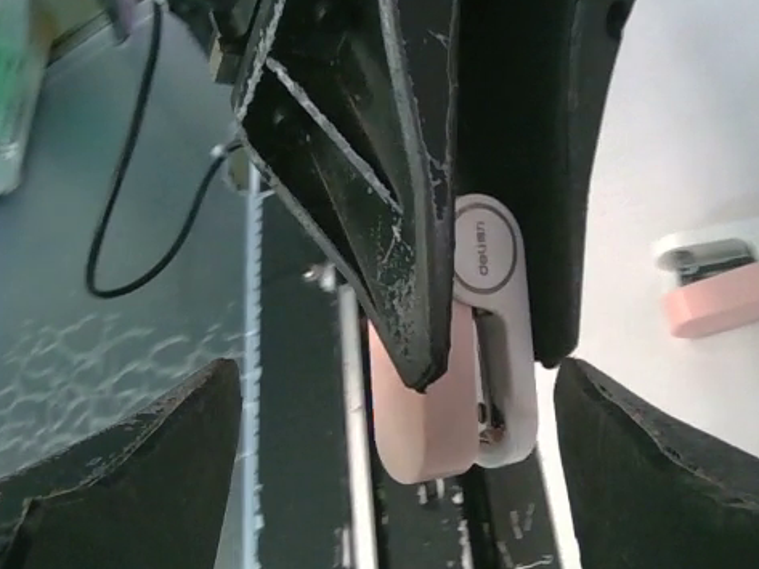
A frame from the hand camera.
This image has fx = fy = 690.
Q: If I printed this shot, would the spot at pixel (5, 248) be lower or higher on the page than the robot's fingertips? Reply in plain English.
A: In the shot, the spot at pixel (5, 248) appears higher than the robot's fingertips.
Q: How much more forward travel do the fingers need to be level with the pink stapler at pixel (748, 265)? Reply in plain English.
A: Around 9.9 centimeters forward.
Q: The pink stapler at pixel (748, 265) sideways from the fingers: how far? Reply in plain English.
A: About 13.8 centimeters right, I think.
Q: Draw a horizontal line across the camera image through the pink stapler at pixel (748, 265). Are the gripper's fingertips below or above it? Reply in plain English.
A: In the camera image, the gripper's fingertips are below the pink stapler at pixel (748, 265).
